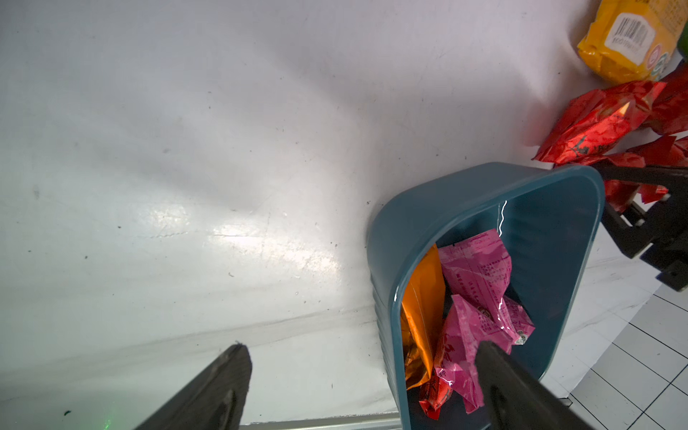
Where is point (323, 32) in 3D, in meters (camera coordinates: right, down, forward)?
(-0.013, -0.085, 0.119)

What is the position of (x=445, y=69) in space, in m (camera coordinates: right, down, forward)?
(0.060, -0.084, 0.149)

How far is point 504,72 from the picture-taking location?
6.50 inches

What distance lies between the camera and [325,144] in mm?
140

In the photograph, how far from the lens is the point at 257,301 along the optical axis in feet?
0.542

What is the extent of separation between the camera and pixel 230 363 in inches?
3.24

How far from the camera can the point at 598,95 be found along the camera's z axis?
0.182 metres

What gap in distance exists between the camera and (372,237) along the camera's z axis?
161mm

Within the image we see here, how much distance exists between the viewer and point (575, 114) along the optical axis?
190 millimetres

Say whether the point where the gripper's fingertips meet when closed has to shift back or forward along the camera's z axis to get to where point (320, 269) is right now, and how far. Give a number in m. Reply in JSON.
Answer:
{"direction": "forward", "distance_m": 0.079}

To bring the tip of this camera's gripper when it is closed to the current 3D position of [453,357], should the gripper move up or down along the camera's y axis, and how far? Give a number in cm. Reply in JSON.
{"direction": "down", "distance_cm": 4.8}

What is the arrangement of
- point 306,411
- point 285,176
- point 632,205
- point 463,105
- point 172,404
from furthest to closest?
point 306,411 > point 632,205 > point 463,105 > point 285,176 > point 172,404

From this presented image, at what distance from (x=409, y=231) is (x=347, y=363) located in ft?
0.535

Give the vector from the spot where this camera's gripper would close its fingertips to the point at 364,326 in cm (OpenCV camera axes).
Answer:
(1.4, 4.4, 12.1)

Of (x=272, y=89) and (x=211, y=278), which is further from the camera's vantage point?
(x=211, y=278)

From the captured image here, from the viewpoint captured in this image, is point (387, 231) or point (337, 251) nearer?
point (387, 231)

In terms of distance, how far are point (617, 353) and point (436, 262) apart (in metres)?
0.731

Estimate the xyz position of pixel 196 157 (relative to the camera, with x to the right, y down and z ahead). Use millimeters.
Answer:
(-77, -27, 120)

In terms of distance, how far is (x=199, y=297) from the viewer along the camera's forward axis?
0.488ft

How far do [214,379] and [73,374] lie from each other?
141 mm

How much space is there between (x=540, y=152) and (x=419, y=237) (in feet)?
0.550

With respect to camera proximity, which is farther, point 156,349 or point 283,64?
point 156,349

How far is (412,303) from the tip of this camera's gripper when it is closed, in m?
0.075

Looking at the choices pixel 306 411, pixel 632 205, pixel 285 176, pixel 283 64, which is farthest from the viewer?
pixel 306 411

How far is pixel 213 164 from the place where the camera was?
0.124 meters

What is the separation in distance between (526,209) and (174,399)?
246mm

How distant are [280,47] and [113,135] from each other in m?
0.083
